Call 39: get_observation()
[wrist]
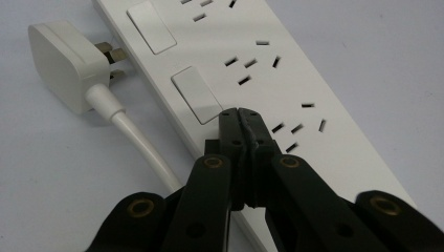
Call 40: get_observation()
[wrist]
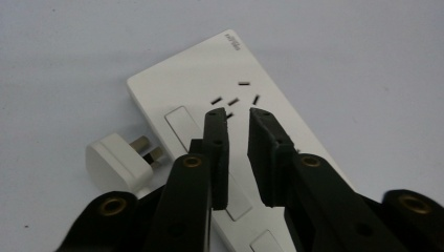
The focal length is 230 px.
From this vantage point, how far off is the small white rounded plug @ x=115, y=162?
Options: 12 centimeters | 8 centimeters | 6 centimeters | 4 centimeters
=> 12 centimeters
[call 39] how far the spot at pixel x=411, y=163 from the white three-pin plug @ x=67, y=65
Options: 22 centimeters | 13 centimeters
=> 22 centimeters
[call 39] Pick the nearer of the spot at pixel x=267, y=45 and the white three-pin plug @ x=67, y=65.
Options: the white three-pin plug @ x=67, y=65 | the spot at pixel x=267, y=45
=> the white three-pin plug @ x=67, y=65
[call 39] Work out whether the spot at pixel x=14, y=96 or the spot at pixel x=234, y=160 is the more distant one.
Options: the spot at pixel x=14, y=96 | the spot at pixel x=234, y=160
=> the spot at pixel x=14, y=96
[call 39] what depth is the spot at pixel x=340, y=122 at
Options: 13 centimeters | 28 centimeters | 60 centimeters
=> 13 centimeters
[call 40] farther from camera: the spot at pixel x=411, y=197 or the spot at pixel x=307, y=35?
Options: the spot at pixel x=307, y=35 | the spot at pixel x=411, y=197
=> the spot at pixel x=307, y=35
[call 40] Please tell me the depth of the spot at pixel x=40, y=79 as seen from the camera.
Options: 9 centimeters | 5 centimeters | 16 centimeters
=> 16 centimeters
